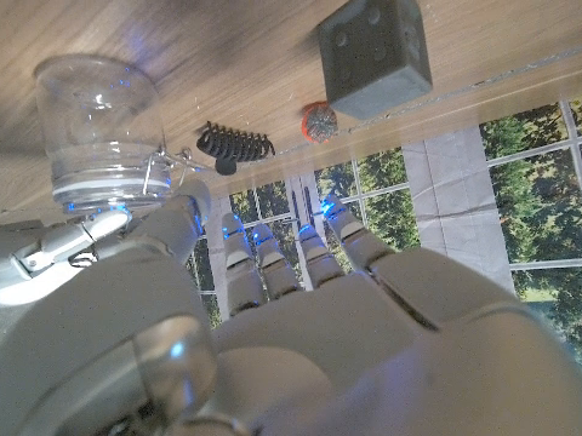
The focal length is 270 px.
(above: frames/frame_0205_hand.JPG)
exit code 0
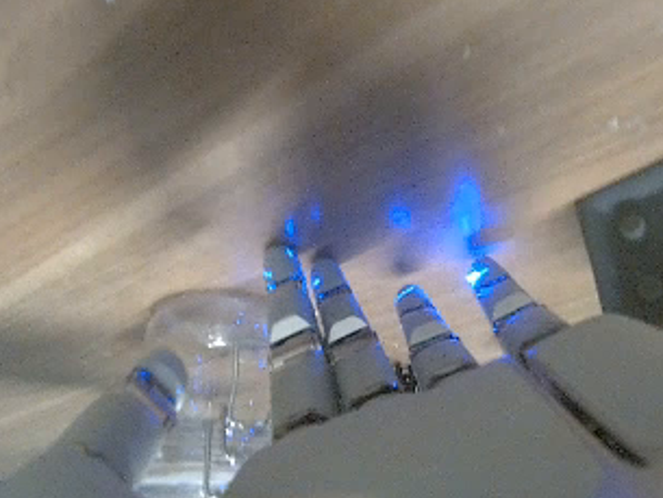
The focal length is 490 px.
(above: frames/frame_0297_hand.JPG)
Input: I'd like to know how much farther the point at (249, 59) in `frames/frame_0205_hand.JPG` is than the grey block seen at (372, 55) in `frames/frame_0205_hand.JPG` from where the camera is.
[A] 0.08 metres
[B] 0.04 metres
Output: B
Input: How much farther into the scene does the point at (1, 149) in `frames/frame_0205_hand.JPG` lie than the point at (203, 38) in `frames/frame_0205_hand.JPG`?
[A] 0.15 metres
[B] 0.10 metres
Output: B
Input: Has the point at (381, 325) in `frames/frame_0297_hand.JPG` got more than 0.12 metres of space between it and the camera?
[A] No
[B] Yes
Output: B
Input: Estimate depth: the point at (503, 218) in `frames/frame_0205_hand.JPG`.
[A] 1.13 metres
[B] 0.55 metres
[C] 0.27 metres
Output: B
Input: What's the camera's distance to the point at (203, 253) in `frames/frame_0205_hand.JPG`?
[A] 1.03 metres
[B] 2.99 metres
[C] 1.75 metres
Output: A
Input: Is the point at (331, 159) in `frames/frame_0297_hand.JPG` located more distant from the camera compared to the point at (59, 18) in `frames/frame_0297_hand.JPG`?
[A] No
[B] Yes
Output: B
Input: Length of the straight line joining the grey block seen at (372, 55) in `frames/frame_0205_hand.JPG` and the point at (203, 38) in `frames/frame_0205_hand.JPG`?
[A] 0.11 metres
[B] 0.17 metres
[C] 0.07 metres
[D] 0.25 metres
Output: A
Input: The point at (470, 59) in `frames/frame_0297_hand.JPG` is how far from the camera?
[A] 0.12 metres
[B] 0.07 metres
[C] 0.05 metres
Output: A
